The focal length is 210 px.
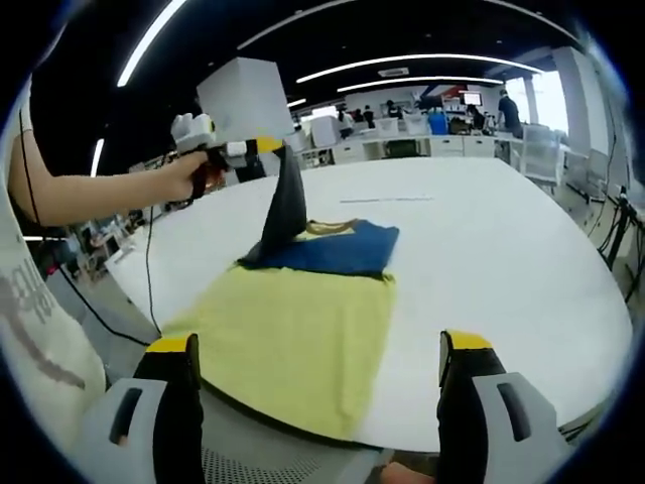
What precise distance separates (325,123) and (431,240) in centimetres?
246.1

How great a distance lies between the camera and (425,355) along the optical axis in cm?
19.0

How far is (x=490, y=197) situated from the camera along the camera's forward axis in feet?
1.464

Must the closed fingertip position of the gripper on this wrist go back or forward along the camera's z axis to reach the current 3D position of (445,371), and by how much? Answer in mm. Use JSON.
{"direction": "back", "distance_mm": 58}

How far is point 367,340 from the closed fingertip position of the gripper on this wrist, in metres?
0.128

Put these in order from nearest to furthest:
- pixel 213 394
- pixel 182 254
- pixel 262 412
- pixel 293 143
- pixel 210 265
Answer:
pixel 262 412
pixel 213 394
pixel 210 265
pixel 182 254
pixel 293 143

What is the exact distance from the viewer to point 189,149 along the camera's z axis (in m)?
0.275

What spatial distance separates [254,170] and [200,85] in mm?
2067

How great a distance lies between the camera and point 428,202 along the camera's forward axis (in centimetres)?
51.1

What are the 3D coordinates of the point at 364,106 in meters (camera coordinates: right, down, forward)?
(1.534, -4.561, 6.000)

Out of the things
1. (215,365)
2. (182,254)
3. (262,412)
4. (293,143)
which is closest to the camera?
(262,412)

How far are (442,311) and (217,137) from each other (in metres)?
3.738

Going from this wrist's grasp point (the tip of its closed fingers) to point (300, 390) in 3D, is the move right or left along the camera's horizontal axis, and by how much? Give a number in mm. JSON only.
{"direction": "left", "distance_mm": 31}

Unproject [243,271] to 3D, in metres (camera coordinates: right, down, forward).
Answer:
(-0.160, 0.062, 0.433)

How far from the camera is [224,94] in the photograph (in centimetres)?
249.7

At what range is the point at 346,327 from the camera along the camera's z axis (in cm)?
25.7

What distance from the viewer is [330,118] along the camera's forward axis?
7.560 feet

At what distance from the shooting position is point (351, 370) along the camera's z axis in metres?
0.200

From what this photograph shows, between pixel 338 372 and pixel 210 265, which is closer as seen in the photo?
pixel 338 372

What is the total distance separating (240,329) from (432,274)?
0.308 m

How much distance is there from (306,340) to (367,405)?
0.119 m

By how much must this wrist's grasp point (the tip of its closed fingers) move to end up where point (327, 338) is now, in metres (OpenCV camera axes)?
(-0.001, 0.065, 0.122)

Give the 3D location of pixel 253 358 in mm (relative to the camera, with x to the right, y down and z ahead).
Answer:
(-85, 153, 242)

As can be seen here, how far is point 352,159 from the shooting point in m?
2.384

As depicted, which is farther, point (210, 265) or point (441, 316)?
point (210, 265)

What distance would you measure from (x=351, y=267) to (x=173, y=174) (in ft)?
1.064

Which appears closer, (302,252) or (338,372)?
(338,372)
